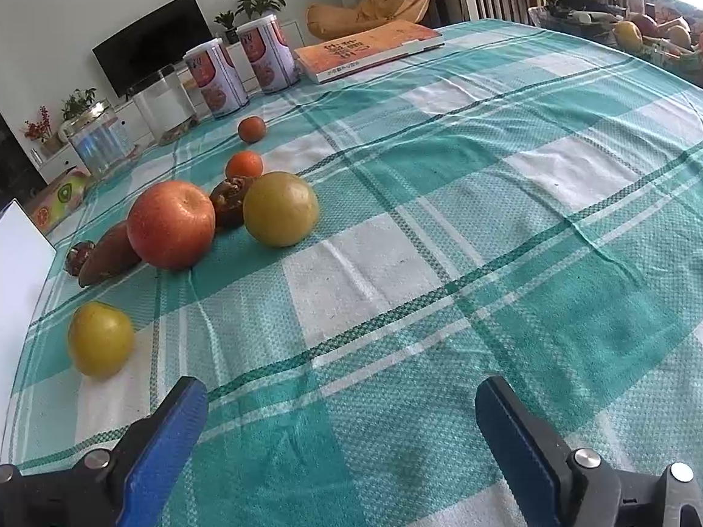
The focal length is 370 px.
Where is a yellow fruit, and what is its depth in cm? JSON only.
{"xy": [100, 339], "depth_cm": 19.5}
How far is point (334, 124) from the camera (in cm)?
35.7
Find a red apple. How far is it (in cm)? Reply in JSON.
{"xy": [170, 223], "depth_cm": 22.9}
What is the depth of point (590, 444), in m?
0.11
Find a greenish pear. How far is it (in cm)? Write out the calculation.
Pixel: (280, 209)
Endpoints: (242, 210), (320, 210)
Apparent span = 320 - 242 = 78 px
True span ≈ 4.9 cm
Depth = focal length · true span / apparent span = 370 · 4.9 / 78 = 23.2 cm
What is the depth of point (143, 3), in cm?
190.8
